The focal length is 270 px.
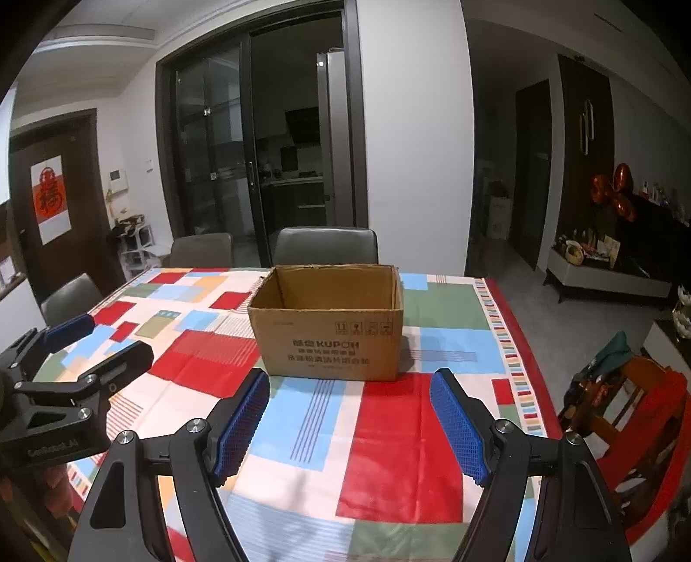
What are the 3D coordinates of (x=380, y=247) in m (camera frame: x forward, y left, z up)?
(1.592, -0.209, 0.199)

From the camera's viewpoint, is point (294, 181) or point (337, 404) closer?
point (337, 404)

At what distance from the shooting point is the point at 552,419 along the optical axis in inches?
11.64

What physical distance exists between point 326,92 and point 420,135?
2.337 ft

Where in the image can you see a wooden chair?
(628, 402)

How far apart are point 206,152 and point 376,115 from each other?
1233 millimetres

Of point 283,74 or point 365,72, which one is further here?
point 283,74

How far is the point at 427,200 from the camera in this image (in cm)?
140.1

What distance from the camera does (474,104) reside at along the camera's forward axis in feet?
3.567

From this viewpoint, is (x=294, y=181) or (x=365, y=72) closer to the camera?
(x=365, y=72)

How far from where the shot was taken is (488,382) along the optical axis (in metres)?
0.399

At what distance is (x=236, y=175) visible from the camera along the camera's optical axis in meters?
1.665

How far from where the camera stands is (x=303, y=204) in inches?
140.53

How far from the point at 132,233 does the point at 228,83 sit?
1.368 metres

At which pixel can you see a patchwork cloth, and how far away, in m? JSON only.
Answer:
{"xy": [389, 433], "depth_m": 0.339}

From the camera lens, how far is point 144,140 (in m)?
1.489

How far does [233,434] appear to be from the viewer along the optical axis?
76 millimetres

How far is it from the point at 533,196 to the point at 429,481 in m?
3.172

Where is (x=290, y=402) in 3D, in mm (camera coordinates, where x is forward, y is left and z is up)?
(400, 91, -197)
